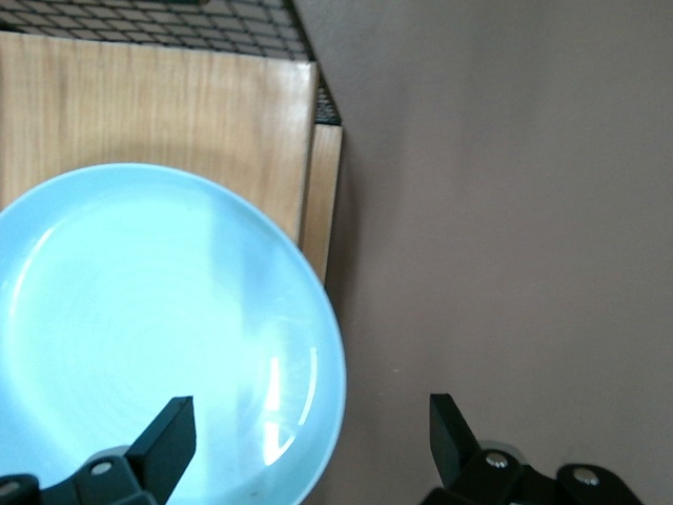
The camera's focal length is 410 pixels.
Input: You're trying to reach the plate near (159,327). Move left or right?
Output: That's left.
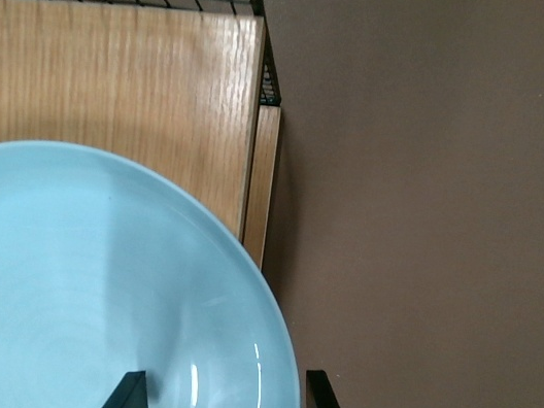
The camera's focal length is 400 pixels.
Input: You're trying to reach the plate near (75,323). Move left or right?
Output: That's left.
